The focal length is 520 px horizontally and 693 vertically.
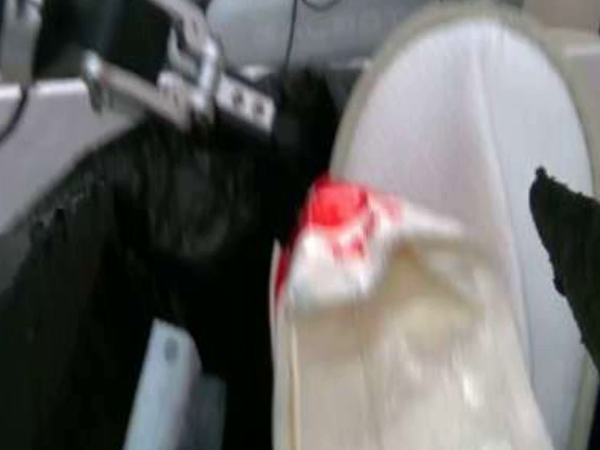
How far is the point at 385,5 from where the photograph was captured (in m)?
1.07

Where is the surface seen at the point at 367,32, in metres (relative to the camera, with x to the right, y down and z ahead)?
(0.140, -0.303, 1.074)

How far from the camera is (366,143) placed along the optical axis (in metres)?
0.24

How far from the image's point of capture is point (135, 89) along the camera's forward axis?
0.22 meters

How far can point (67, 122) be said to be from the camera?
47.2 centimetres

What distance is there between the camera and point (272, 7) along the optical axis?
1020 mm

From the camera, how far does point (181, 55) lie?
0.743 ft

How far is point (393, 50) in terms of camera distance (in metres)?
0.24

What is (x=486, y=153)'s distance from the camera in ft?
0.76

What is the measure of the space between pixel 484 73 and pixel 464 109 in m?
0.01

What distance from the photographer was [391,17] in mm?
1070

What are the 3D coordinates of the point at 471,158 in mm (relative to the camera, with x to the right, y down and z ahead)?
(76, -23, 232)

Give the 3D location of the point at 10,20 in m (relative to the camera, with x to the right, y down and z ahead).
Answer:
(-0.119, -0.063, 0.205)
